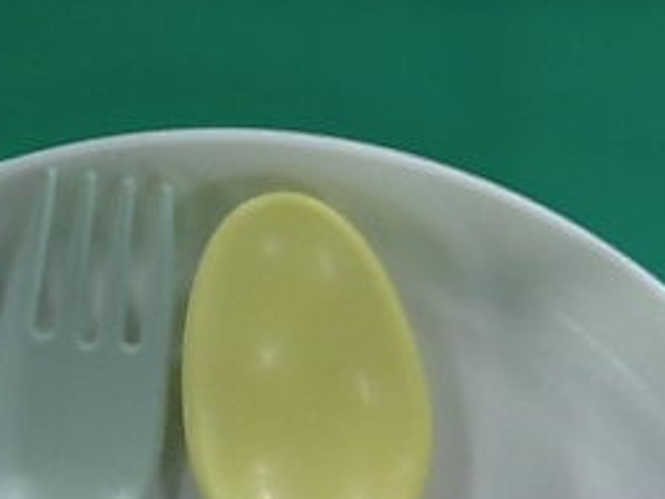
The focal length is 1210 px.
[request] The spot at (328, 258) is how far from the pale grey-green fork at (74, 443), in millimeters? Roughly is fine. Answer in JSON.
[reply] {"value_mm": 43}
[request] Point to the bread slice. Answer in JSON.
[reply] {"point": null}
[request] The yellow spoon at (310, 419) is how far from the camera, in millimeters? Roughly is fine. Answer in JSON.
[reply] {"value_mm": 167}
